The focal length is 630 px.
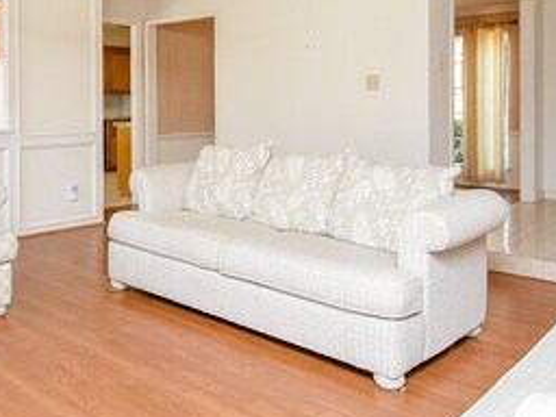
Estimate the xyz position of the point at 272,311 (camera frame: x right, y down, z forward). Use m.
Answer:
(-0.04, 0.48, 3.20)

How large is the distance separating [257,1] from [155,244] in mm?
3078

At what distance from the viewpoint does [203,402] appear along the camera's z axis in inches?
105

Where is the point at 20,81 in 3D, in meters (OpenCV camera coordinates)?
(-2.29, -1.12, 5.29)

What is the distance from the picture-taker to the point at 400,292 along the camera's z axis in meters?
2.77

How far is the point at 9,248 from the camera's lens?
3457mm

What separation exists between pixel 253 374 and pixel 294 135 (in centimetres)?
319

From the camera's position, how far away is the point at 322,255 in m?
3.09

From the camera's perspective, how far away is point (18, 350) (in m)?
3.10

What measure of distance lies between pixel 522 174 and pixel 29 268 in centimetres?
504

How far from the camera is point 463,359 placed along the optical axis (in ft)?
10.5

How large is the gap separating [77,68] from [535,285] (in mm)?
4201

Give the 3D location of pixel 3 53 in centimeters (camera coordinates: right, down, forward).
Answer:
(-239, -134, 513)

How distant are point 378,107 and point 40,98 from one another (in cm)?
299

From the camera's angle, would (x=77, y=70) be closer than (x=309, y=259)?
No

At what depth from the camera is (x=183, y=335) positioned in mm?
3367

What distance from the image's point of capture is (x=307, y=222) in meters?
3.54

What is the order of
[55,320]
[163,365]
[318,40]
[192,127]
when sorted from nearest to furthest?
1. [163,365]
2. [55,320]
3. [318,40]
4. [192,127]

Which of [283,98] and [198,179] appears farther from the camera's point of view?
[283,98]

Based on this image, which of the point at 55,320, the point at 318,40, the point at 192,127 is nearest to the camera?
the point at 55,320

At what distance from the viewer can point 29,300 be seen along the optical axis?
12.6 ft

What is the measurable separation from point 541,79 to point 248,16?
319 centimetres

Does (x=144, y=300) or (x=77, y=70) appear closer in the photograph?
(x=144, y=300)
